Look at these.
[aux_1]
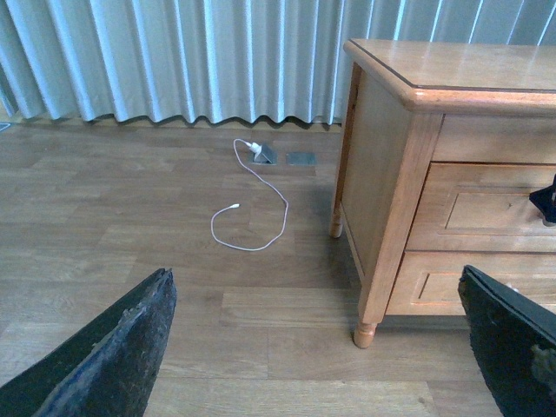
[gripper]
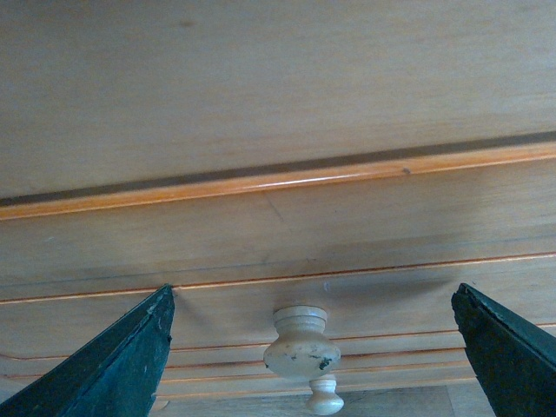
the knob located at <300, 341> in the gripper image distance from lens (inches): 4.1
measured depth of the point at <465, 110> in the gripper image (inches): 2.2
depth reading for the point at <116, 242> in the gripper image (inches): 3.1
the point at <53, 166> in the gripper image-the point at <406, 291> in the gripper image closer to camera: point at <53, 166> in the gripper image
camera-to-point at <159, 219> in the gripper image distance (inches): 2.8
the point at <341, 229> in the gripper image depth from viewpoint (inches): 3.0
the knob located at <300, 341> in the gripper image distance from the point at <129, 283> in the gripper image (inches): 2.1
